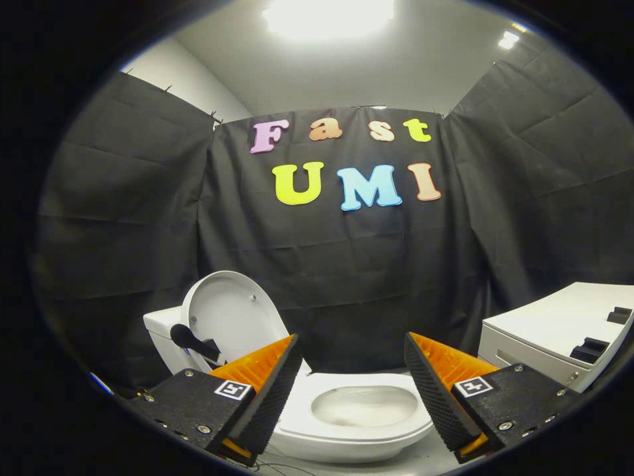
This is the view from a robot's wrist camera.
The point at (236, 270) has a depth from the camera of 45.3 in.
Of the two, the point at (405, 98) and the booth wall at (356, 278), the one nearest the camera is the booth wall at (356, 278).
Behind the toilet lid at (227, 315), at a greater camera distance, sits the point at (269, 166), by 30.6 in.
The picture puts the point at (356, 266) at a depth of 43.3 in.
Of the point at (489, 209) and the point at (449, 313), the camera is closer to the point at (489, 209).
